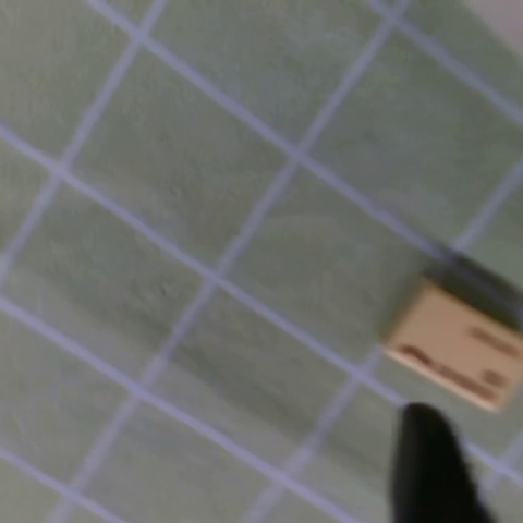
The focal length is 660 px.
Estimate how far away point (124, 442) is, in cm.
20.1
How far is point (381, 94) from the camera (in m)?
0.17
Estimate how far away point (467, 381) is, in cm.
18.6
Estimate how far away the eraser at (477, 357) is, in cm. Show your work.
Real size ≈ 3.9 cm
Opposite edges: (399, 312), (520, 383)
Apparent size = √((520 − 399)² + (383 − 312)²) = 140 px
Depth = focal length × real size / apparent size = 660 × 3.9 / 140 = 18.4 cm
